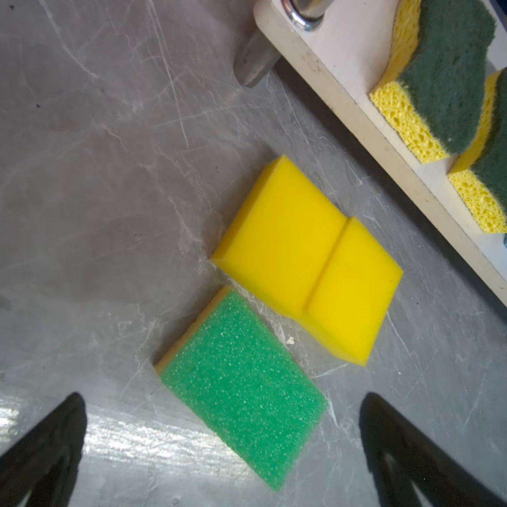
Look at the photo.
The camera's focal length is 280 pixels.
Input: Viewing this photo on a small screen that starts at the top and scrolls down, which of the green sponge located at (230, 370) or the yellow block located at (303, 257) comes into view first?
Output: the yellow block
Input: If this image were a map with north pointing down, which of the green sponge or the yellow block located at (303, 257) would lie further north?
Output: the green sponge
